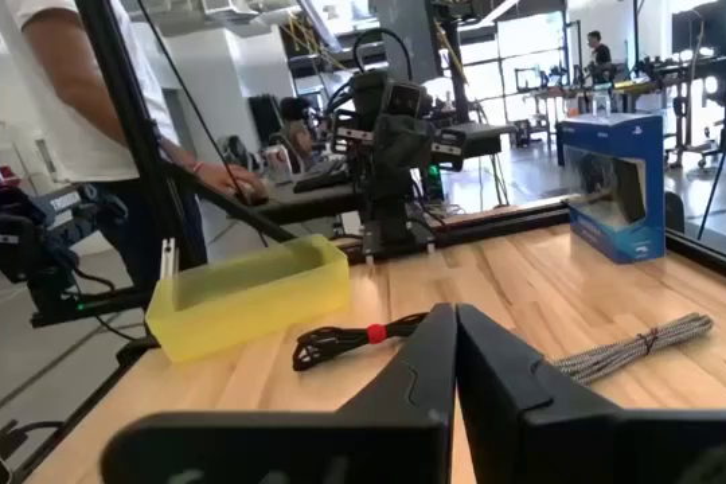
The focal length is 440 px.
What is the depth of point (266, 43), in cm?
500.7
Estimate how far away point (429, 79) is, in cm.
113.2
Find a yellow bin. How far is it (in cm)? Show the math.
Position in the image: (235, 300)
Edge pixels: (151, 328), (346, 263)
Size in pixels = sqrt((346 - 151)^2 + (328 - 263)^2) = 206 px
True size: about 24.4 cm
Distance from the camera = focal length * true size / size in pixels = 440 * 24.4 / 206 = 52.1 cm
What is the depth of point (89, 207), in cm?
81.0
